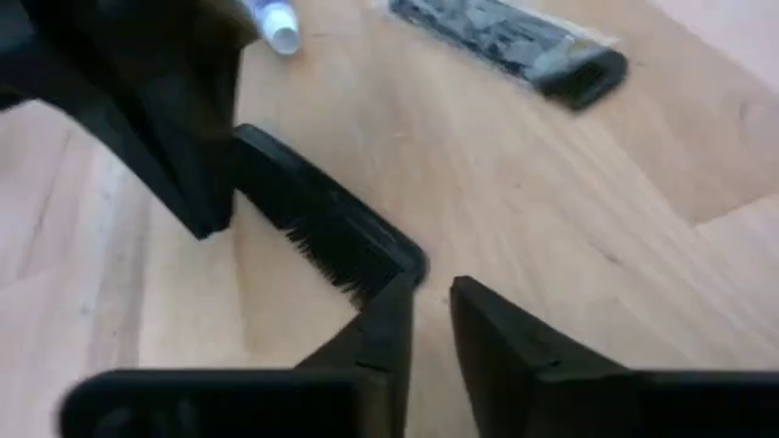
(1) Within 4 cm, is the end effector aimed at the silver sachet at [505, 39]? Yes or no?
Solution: no
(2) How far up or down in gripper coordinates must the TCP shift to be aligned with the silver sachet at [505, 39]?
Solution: up: 6.9 cm
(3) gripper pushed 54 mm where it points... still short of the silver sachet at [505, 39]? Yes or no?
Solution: yes
